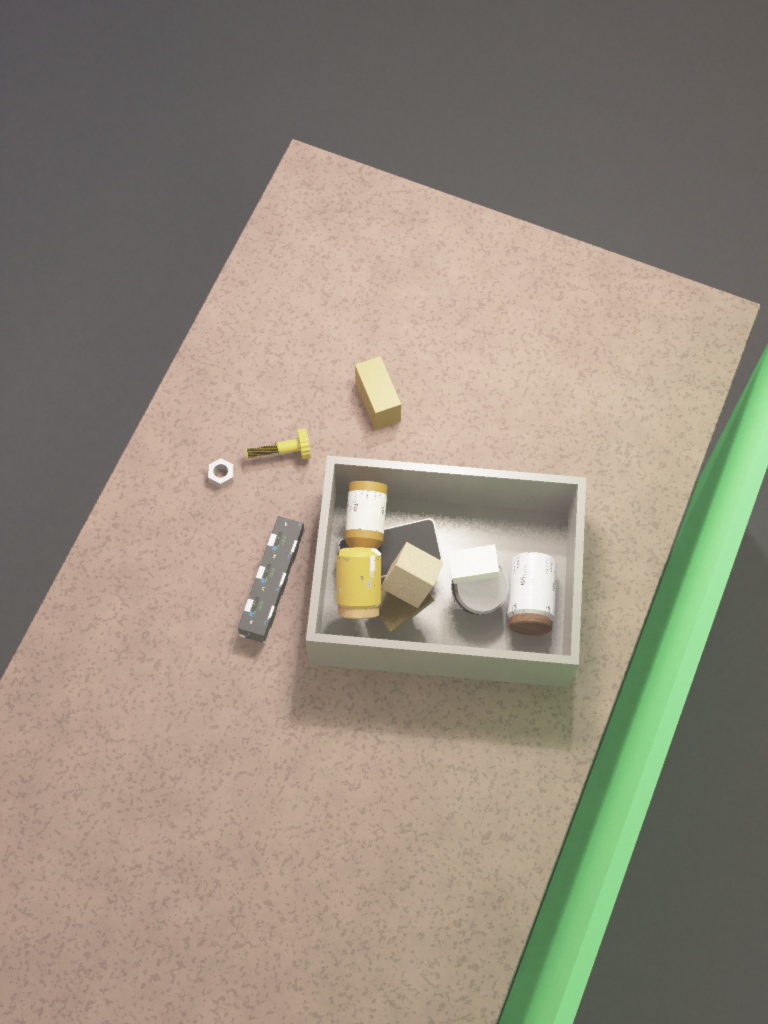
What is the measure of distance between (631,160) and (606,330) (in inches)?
45.34

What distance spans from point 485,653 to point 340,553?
259mm

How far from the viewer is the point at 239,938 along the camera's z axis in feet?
6.861

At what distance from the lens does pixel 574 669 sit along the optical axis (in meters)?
2.151

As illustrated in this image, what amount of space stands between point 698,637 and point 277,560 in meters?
0.707

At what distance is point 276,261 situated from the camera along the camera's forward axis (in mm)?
2529

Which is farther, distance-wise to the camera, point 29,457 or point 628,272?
point 29,457

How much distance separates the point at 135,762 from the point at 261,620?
283mm

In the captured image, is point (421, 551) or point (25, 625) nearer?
point (421, 551)

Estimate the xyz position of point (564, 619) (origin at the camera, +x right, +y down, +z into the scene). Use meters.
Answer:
(0.280, 0.167, 2.267)

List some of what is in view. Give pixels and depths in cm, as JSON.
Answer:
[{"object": "box", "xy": [412, 575], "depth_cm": 214.2}, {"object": "bolt", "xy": [284, 447], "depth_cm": 235.6}]

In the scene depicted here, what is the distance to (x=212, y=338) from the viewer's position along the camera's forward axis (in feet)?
8.103

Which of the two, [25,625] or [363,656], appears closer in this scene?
[363,656]

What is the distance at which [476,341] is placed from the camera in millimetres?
2471

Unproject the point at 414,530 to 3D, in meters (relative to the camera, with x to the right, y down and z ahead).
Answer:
(0.047, 0.029, 2.256)

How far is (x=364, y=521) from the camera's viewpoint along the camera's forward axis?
2.210 m

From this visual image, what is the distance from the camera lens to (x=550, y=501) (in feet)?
7.577

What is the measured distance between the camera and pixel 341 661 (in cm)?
222.0
